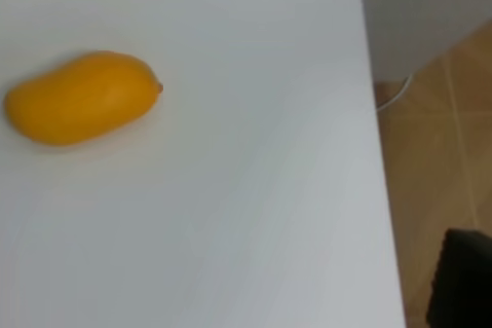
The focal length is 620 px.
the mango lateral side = Left
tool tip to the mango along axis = 35.1 cm
